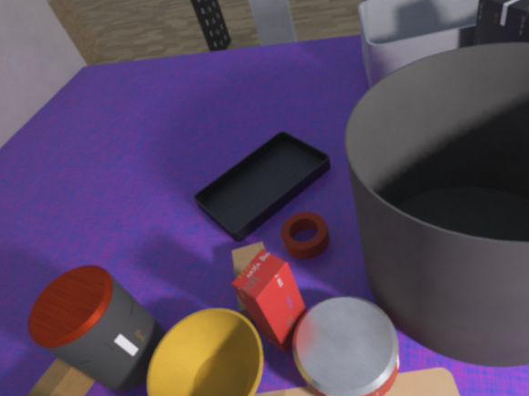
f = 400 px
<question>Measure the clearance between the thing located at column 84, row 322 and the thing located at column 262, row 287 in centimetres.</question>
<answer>10.0 centimetres</answer>
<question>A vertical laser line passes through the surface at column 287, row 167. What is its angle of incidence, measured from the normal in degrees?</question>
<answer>0°</answer>
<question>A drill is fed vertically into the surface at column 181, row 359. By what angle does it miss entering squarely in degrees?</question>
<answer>58°</answer>
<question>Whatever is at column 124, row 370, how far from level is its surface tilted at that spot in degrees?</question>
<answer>90°</answer>
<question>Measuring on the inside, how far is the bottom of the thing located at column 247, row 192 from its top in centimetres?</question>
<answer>1.6 centimetres</answer>
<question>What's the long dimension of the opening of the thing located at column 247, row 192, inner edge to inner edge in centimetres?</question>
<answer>15.5 centimetres</answer>
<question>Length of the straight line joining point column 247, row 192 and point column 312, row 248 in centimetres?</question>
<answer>14.0 centimetres</answer>
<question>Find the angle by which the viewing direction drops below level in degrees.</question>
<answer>44°</answer>
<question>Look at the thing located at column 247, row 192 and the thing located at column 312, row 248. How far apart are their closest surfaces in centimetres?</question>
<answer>3.3 centimetres</answer>
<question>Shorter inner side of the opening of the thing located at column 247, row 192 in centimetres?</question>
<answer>9.4 centimetres</answer>
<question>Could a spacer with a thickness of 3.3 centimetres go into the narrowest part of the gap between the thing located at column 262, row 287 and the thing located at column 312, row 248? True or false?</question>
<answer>true</answer>
